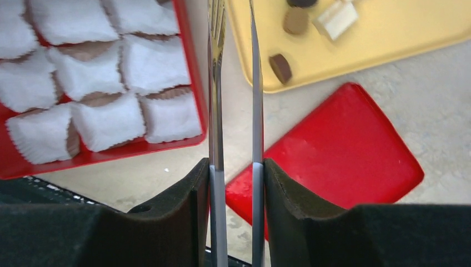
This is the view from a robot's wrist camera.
[request] Which way along the image's horizontal axis does the shallow red box at pixel (16, 168) need to go to meet the yellow tray at pixel (402, 28)? Reply with left or right.
[reply] right
[request] To reach the yellow tray at pixel (402, 28) in this image, which way should the shallow red box at pixel (16, 168) go vertically?
[reply] up
